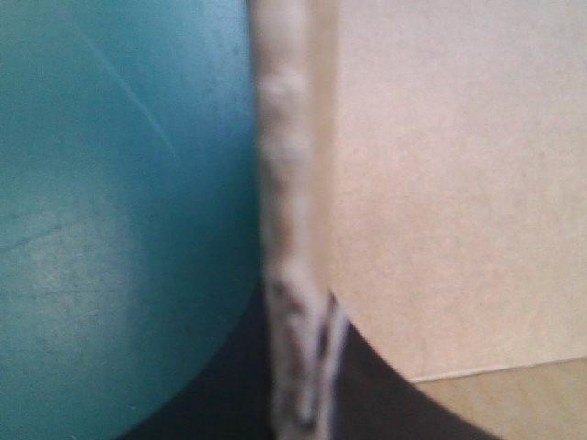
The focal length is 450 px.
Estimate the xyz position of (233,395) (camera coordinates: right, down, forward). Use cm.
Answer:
(-0.9, 3.0, 6.9)

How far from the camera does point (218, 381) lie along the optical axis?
7.3cm

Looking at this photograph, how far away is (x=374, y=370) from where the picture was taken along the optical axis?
7.6cm

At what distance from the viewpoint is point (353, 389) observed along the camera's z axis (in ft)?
0.231

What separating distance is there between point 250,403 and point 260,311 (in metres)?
0.033

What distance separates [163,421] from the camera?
62mm

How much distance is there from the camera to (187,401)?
0.068m

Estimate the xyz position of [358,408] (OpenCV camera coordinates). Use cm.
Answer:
(1.0, 3.0, 6.5)

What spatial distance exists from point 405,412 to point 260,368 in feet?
0.083

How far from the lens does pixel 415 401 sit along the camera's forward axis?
0.219ft

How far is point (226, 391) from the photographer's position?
2.77 inches

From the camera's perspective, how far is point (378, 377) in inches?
2.92

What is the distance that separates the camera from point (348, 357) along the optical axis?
0.265ft

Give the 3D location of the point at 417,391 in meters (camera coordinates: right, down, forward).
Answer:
(0.020, 0.030, 0.070)
